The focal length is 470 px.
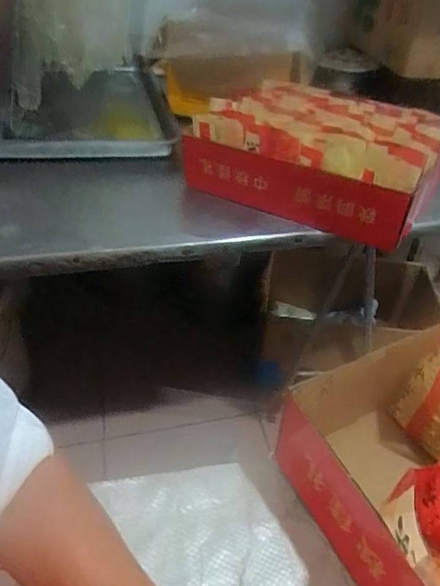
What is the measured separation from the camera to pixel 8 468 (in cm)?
29.2

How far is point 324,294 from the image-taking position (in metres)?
1.38

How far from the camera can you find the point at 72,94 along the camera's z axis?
1261 millimetres

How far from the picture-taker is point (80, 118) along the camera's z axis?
1295 millimetres

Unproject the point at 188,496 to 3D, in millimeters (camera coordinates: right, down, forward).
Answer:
(-28, 181, 418)

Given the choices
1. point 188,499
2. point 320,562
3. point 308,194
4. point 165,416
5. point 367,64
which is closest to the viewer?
point 320,562

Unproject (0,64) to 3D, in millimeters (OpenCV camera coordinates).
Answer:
(-433, -452, 954)

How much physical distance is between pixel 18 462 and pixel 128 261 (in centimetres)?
45.9

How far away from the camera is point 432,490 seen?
31.2 centimetres

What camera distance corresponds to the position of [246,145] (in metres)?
0.79

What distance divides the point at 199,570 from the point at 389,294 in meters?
1.08

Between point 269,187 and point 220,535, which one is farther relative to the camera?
point 269,187

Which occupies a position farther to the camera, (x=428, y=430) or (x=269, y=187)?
(x=269, y=187)

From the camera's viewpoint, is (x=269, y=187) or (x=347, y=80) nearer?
(x=269, y=187)

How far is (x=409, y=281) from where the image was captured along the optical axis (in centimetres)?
127.0

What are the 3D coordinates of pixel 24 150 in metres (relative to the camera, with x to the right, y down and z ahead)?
(-0.373, -0.274, 0.921)

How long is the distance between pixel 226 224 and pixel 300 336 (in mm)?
524

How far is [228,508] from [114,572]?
0.17m

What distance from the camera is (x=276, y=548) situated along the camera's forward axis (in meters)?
0.38

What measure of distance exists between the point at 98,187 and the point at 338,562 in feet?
2.33

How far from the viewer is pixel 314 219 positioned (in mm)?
790

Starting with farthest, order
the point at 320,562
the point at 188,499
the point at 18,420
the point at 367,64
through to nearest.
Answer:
the point at 367,64 > the point at 188,499 > the point at 320,562 > the point at 18,420

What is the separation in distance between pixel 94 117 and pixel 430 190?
0.91 metres
